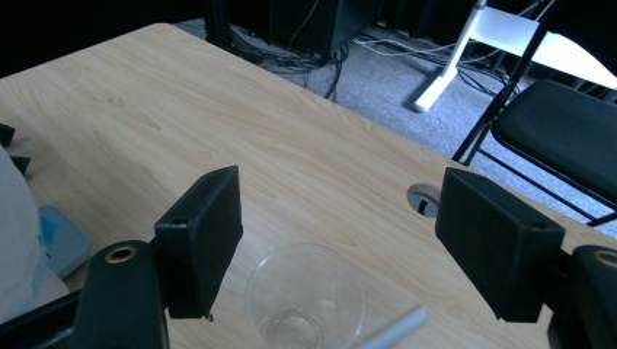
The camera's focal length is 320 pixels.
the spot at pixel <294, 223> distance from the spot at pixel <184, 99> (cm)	25
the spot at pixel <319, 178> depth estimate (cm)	37
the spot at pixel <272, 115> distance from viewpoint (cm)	44
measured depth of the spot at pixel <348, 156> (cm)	40
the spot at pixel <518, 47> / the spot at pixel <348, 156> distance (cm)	146
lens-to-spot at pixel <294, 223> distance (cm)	33
